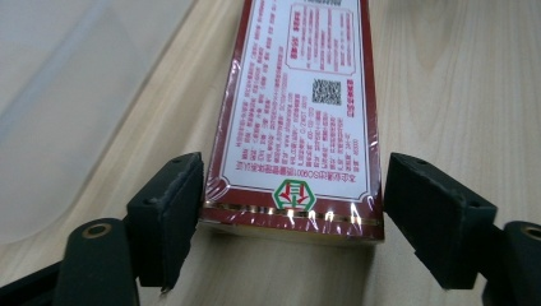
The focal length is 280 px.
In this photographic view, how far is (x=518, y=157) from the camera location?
0.128 m

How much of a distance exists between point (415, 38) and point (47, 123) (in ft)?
0.626

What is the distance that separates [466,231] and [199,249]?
0.085 metres

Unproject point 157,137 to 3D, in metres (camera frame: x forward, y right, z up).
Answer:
(0.123, -0.050, 0.007)

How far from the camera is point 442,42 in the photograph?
15.6 cm

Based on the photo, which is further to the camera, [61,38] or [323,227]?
[61,38]

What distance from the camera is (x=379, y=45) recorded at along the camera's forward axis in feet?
0.500

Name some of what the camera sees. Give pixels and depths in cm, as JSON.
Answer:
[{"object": "box", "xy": [296, 114], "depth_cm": 10.4}]

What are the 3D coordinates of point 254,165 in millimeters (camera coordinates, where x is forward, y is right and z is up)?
(96, -6, -4)

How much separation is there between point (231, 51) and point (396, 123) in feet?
0.297

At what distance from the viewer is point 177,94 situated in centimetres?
13.3

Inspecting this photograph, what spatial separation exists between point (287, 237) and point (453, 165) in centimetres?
8.5

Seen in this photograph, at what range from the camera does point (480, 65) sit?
0.494ft

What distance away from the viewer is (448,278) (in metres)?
0.067

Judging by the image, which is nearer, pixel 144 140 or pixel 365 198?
pixel 365 198

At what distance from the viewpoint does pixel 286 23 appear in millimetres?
123

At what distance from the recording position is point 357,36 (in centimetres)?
12.2
